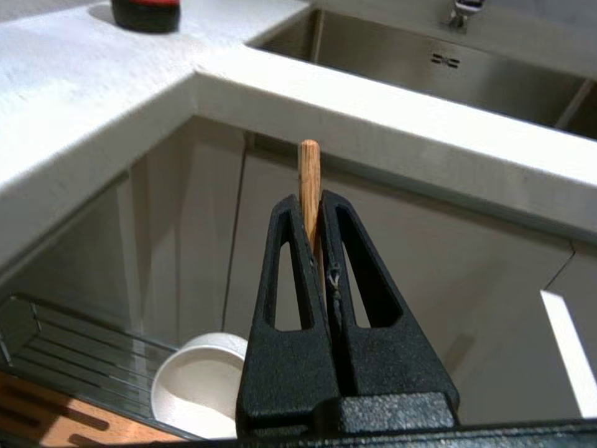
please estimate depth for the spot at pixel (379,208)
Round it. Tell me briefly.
The z-distance from the camera to the spot at pixel (379,208) is 40 centimeters.

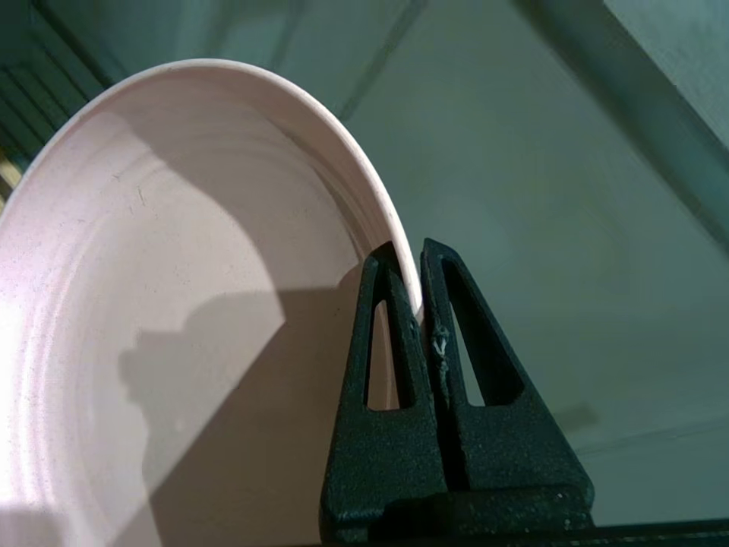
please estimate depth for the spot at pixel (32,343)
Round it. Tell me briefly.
The z-distance from the camera to the spot at pixel (32,343) is 20 centimeters.

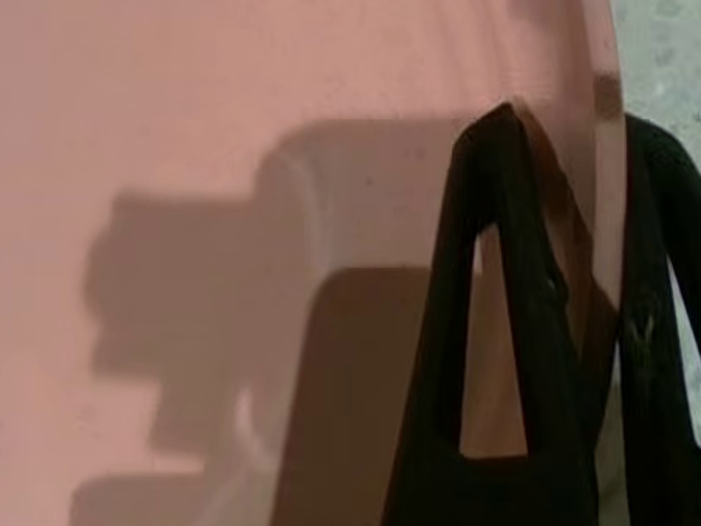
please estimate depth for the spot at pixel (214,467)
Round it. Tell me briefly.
The z-distance from the camera to the spot at pixel (214,467) is 14 centimeters.

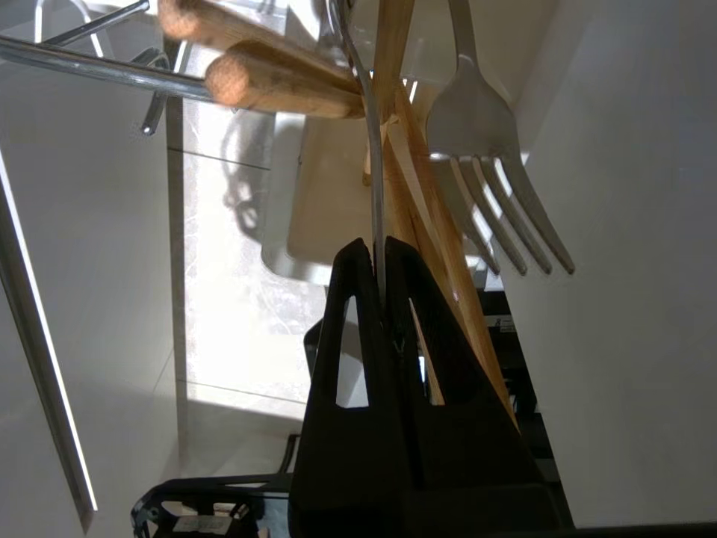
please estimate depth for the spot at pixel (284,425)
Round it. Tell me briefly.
The z-distance from the camera to the spot at pixel (284,425) is 138 centimeters.

